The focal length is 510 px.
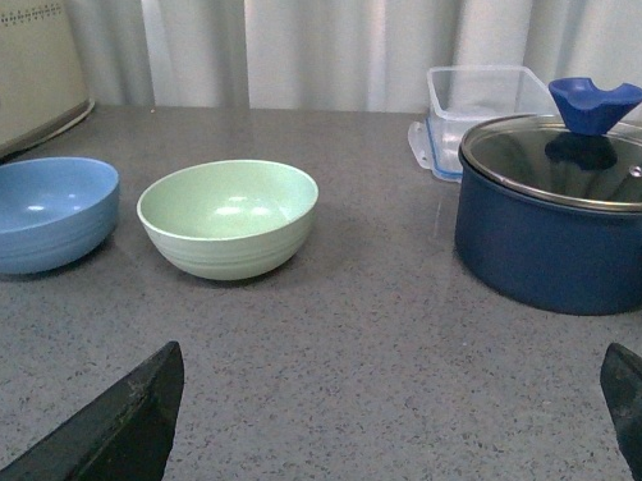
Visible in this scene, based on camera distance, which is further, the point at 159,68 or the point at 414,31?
the point at 159,68

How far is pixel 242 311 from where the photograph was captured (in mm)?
362

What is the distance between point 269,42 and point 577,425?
0.64m

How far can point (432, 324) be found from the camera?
0.34 meters

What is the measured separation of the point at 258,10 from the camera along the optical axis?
714 mm

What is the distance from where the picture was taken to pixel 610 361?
95 mm

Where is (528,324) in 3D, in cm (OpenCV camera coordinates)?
(14.2, 5.7, 34.1)

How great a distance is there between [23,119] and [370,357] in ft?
1.80

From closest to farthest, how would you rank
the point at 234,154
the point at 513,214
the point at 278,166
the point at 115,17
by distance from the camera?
1. the point at 513,214
2. the point at 278,166
3. the point at 234,154
4. the point at 115,17

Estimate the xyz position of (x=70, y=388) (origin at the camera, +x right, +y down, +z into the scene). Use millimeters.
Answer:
(-147, 87, 303)

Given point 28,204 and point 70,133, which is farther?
point 70,133

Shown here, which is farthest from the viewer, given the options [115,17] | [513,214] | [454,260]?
[115,17]

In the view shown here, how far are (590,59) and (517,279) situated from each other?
0.50 m

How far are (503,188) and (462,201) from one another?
0.07 meters

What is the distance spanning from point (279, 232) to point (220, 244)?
4.1 centimetres

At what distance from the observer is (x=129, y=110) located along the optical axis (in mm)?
799

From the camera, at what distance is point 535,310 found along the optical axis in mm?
354

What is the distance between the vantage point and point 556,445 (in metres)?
0.26

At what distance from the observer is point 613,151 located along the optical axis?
36.2 cm

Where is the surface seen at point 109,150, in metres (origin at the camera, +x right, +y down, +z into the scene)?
(-0.266, -0.114, 0.650)

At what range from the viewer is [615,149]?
1.202ft

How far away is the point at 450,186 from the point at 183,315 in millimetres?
312

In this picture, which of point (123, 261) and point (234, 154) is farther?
point (234, 154)
